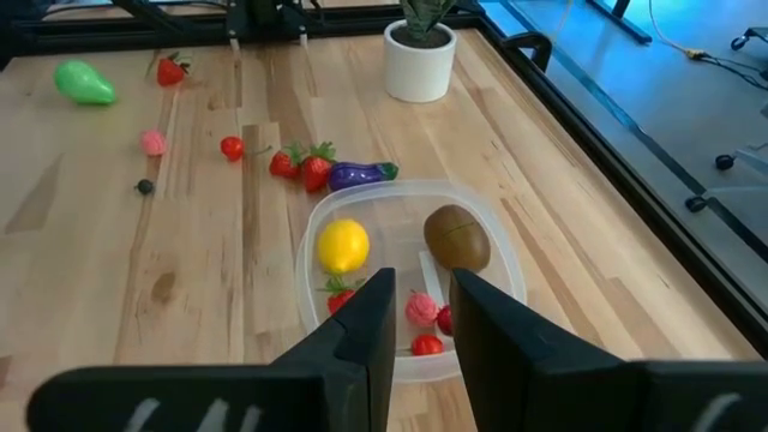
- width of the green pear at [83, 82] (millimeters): 47
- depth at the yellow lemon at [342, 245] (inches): 13.0
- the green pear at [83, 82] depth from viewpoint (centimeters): 46.6
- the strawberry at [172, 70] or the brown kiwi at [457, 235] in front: brown kiwi
